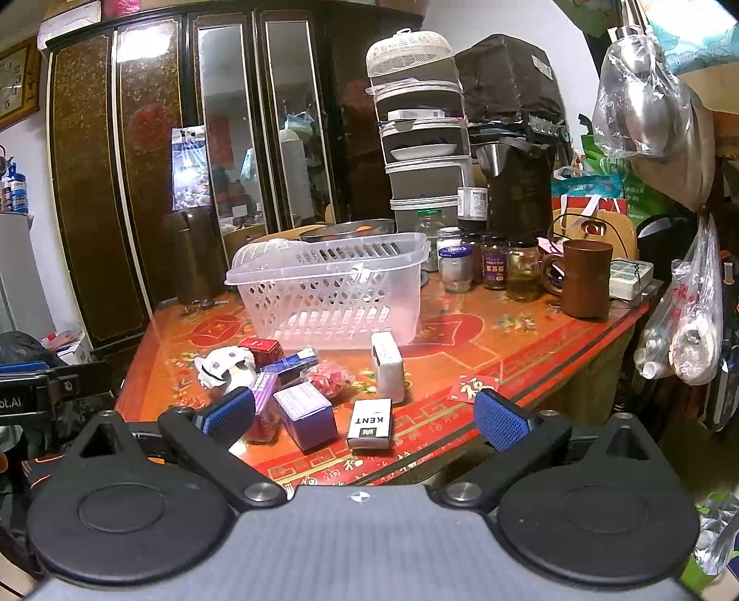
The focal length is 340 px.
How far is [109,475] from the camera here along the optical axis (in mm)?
48

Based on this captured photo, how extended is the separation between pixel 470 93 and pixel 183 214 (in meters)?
1.141

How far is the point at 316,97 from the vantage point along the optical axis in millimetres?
1349

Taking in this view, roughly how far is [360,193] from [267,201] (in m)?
0.446

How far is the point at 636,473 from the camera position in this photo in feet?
0.160

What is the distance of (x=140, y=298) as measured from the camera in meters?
1.208

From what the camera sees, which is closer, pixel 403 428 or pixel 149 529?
pixel 149 529

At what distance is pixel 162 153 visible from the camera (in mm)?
1097

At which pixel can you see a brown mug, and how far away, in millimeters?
(585,278), 438 millimeters

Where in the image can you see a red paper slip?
(474,387)

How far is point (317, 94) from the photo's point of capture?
134.5 centimetres

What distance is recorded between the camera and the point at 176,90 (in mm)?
1048

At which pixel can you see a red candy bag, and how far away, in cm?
(330,377), 36.1 cm

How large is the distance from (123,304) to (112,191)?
47.1 cm

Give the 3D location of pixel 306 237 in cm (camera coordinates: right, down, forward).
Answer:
(-17.9, -21.5, 100.2)

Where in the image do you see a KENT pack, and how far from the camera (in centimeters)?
[371,423], 30.1 centimeters

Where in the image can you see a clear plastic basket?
(333, 291)

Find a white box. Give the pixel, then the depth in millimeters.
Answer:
(388, 365), 332 millimeters

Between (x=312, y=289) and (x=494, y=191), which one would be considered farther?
(x=494, y=191)

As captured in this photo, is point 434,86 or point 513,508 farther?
point 434,86

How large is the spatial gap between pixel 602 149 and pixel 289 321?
62.6 centimetres

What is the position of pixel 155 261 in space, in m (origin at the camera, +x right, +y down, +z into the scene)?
(-0.856, -0.195, 1.199)

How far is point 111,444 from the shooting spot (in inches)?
2.79
